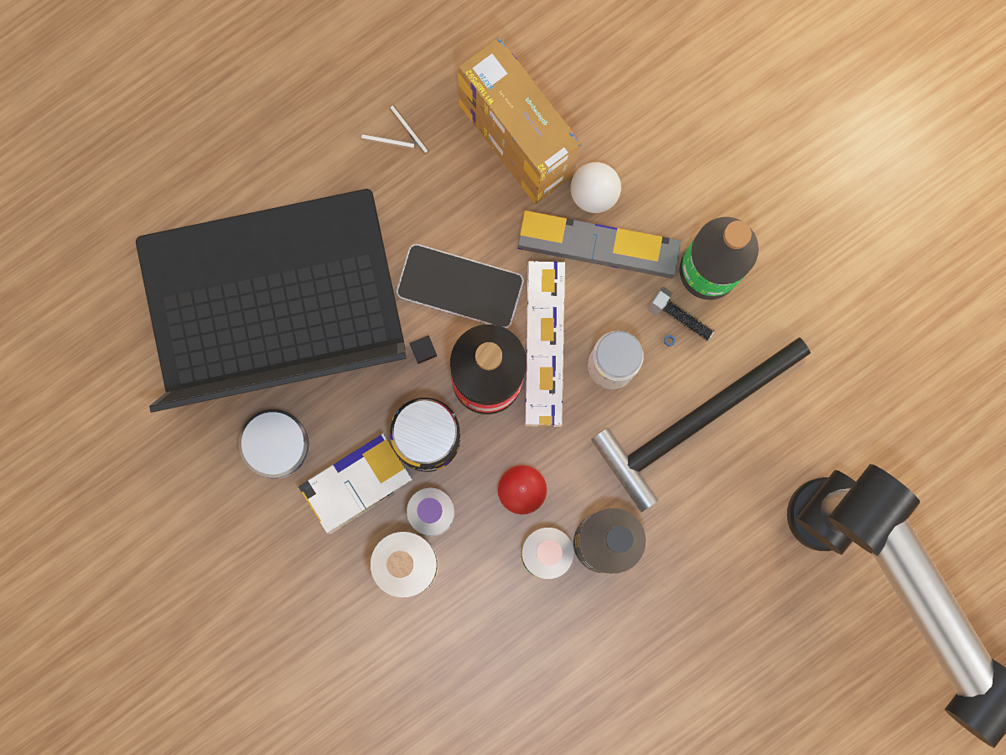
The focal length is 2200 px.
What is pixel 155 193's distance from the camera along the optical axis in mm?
2779

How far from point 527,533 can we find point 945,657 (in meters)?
0.568

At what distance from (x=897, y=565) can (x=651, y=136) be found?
0.684 metres

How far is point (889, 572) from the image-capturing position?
2.422 m

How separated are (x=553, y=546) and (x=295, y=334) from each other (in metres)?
0.434

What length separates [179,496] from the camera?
274.7 cm

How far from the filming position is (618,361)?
2620mm

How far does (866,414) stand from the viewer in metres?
2.768

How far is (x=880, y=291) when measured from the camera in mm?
2782

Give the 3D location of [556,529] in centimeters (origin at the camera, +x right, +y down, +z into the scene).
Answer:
(6.4, 18.3, 264.8)

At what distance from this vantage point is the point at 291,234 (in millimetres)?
2765

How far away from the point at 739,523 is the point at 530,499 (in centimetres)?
27.0

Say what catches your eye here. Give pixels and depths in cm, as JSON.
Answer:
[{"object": "can", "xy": [273, 444], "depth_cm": 271.9}, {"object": "laptop", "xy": [270, 299], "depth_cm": 275.8}]

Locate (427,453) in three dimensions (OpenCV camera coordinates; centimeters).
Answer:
(-8.9, 9.0, 260.6)

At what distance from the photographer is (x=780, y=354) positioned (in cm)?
275.0
